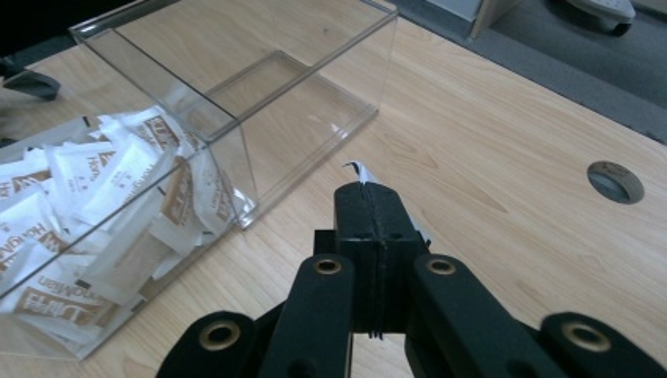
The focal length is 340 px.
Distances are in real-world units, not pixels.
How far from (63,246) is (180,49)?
198 millimetres

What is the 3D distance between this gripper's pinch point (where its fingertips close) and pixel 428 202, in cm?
20.3

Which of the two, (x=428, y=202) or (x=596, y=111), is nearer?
(x=428, y=202)

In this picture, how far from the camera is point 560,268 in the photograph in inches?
10.65

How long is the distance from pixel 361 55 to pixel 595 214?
0.247 metres

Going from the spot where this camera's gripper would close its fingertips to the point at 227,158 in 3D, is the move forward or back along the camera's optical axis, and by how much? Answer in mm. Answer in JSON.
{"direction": "forward", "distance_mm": 97}

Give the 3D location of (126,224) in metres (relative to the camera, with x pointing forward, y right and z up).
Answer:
(0.198, -0.120, -0.021)

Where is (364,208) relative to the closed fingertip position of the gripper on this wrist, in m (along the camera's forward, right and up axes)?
(-0.011, 0.000, 0.001)

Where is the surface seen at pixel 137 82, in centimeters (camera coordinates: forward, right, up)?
(21.3, -12.2, 6.6)

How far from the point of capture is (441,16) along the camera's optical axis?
4.820ft

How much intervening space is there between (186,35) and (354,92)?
163 mm

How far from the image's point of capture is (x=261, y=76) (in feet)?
1.265

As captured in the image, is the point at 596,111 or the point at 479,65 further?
the point at 596,111

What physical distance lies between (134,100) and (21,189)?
167mm

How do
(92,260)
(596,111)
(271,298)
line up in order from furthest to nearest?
(596,111), (271,298), (92,260)

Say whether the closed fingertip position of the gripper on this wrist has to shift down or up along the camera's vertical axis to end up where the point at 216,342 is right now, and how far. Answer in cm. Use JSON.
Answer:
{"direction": "down", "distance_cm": 1.9}

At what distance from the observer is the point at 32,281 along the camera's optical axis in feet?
0.574

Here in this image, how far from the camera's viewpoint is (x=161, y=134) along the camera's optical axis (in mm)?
264

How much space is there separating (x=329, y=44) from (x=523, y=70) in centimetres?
132.0

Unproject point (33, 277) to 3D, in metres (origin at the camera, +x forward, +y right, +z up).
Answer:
(0.176, -0.155, -0.046)

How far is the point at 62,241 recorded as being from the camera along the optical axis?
201 mm

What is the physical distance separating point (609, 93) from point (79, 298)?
1702mm

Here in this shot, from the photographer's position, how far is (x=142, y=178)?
236 millimetres

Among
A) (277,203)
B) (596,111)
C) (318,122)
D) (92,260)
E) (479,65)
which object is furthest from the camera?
(596,111)

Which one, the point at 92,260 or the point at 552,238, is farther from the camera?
the point at 552,238

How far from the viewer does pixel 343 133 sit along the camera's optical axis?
32.5 cm

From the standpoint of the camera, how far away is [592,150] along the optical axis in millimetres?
340
